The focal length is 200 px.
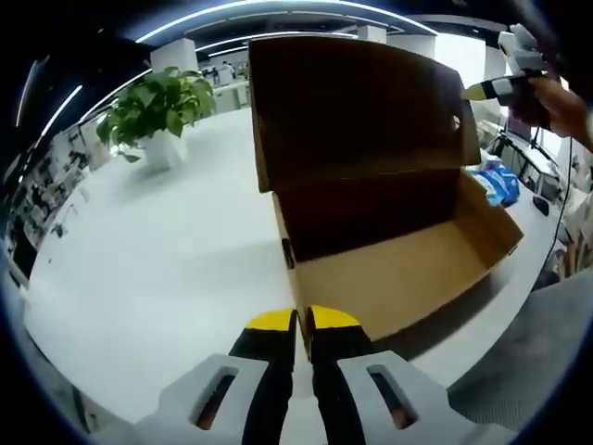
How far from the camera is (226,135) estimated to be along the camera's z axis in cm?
59.4

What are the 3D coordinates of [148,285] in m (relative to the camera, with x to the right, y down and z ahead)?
(-0.233, 0.096, 0.213)

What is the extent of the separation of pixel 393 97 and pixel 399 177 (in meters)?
0.100

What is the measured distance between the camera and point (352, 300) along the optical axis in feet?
0.618

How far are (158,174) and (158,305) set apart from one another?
43.2 cm

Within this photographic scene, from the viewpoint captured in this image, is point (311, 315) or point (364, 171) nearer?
point (311, 315)

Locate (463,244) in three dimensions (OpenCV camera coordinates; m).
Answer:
(0.241, 0.035, 0.220)

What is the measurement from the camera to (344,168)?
210mm

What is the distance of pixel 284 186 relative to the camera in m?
0.203

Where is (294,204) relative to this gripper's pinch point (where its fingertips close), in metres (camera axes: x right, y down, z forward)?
(-0.008, -0.068, 0.082)

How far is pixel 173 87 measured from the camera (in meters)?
0.336

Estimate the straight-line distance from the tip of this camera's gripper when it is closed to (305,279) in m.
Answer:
0.088

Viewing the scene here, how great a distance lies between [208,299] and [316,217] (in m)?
0.166

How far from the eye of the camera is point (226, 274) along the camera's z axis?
0.755 ft

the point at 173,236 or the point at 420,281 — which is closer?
the point at 420,281

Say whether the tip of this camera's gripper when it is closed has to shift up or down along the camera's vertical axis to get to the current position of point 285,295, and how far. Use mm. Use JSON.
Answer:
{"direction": "down", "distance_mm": 34}

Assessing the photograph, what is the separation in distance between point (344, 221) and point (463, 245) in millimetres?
195

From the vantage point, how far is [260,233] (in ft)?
0.912

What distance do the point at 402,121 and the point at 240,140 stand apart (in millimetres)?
486

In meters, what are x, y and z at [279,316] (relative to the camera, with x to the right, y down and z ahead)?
(-0.013, 0.051, 0.094)

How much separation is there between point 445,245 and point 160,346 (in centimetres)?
40.2

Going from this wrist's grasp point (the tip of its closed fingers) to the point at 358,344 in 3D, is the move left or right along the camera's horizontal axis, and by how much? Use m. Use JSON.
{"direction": "right", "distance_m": 0.026}

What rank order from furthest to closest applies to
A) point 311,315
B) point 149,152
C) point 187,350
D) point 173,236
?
point 149,152 > point 173,236 > point 187,350 > point 311,315

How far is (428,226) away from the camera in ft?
0.815

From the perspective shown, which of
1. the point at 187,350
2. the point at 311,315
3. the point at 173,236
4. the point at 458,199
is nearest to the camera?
the point at 311,315

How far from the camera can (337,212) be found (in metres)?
0.221

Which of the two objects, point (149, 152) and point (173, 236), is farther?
point (149, 152)
